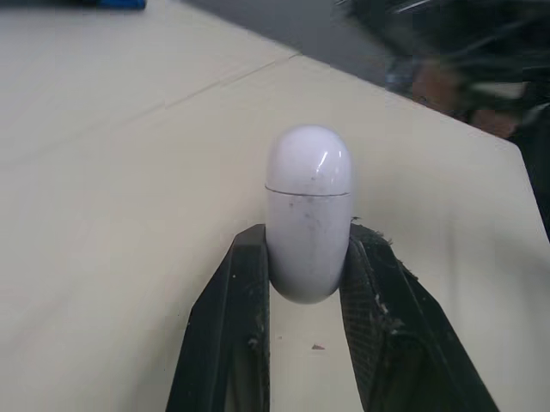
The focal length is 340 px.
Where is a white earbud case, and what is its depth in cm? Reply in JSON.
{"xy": [308, 206], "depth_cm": 7.1}
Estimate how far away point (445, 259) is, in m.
0.247
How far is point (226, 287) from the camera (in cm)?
6.6
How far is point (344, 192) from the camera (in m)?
0.073
